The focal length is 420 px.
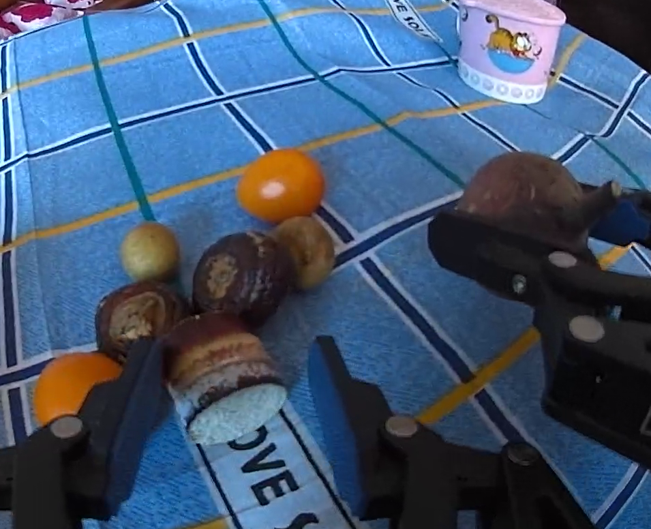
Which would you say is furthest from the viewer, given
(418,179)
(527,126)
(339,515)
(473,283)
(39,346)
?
(527,126)

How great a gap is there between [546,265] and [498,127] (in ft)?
0.758

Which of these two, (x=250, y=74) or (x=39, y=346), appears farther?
(x=250, y=74)

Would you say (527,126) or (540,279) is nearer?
(540,279)

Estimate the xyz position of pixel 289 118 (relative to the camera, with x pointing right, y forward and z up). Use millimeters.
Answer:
(-21, 258, 94)

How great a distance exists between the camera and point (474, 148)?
0.253m

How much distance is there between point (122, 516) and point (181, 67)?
29.6cm

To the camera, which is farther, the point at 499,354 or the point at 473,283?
the point at 473,283

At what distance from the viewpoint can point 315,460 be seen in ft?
0.410

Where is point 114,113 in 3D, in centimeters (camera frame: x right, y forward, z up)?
(-13.8, 24.1, 10.2)

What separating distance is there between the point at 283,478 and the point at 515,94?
333mm

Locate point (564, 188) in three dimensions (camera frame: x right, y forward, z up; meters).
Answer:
(0.075, 0.112, 0.021)

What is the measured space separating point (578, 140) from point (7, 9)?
286.8cm

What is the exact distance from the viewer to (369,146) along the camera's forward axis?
9.51 inches

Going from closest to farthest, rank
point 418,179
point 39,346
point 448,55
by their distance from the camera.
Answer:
point 39,346 → point 418,179 → point 448,55

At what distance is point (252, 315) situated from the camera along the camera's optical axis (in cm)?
14.0

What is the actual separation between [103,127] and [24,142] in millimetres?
59

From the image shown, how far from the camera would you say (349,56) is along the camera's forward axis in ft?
1.072

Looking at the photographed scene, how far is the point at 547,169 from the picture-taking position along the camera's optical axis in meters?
0.116

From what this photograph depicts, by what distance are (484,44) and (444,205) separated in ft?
0.601

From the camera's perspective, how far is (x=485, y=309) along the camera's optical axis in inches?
6.59

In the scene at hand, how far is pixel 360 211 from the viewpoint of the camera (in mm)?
203

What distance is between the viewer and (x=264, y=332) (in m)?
0.155
